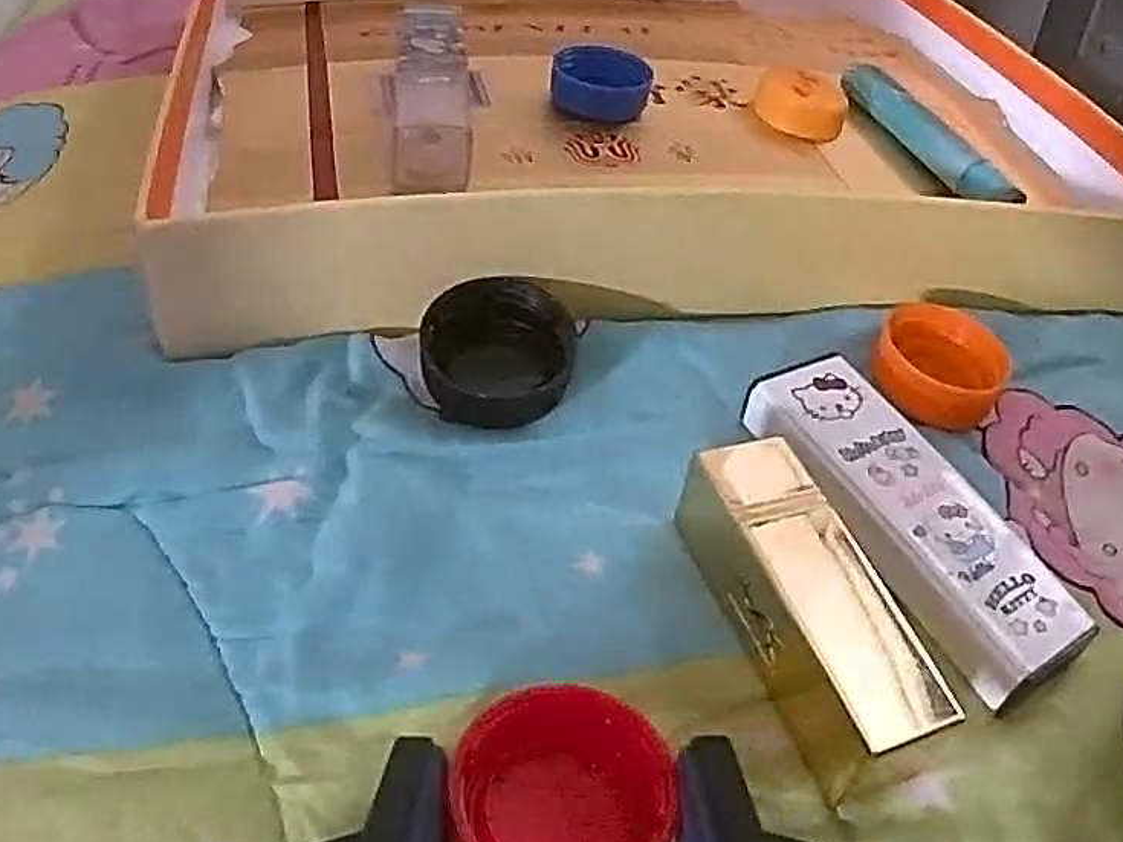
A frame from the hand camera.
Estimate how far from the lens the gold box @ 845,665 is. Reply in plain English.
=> About 129 mm.
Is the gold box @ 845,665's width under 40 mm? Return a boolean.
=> true
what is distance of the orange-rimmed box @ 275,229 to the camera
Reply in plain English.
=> Close to 161 mm.
